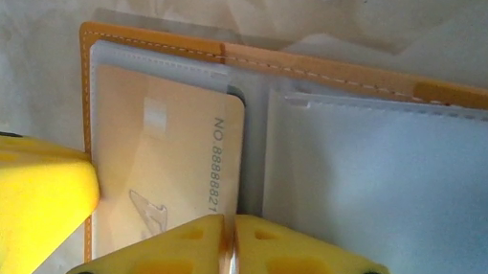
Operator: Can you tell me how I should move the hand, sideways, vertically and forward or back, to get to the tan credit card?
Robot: Roughly 1.7 cm left, 1.8 cm up and 1.7 cm forward.
